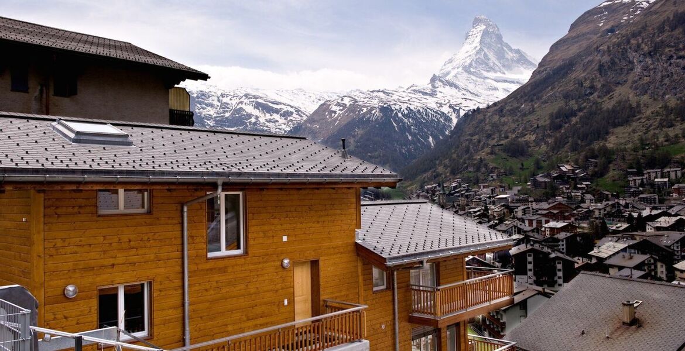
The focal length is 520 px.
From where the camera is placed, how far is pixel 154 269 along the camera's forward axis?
10.6m

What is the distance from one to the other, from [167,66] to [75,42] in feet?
10.8

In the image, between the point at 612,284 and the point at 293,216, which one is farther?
the point at 612,284

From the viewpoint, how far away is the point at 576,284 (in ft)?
121

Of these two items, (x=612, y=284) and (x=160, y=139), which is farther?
(x=612, y=284)

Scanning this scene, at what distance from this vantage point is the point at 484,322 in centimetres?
7062

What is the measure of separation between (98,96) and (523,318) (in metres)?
60.0

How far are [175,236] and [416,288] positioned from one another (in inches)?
327

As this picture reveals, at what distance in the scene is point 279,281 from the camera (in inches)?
502

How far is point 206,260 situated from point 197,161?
221cm

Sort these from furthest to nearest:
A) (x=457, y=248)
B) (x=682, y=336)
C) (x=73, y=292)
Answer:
(x=682, y=336) → (x=457, y=248) → (x=73, y=292)

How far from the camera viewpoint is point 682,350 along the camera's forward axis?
2688cm

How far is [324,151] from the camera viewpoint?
49.1 feet

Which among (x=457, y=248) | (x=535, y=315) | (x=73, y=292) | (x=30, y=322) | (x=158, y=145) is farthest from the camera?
(x=535, y=315)

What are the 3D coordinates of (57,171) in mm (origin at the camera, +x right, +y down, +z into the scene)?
(-4795, -74, 8742)

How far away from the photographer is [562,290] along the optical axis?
36531 millimetres

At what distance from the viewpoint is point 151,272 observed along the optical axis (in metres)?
10.5

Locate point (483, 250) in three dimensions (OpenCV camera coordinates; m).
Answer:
(4.65, 2.46, 17.09)

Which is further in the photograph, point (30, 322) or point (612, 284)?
point (612, 284)

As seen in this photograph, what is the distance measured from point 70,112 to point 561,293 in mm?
32248

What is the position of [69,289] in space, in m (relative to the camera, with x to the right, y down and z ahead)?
(-4.93, 2.06, 9.38)

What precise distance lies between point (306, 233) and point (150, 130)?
461 centimetres

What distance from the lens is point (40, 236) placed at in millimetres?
9125
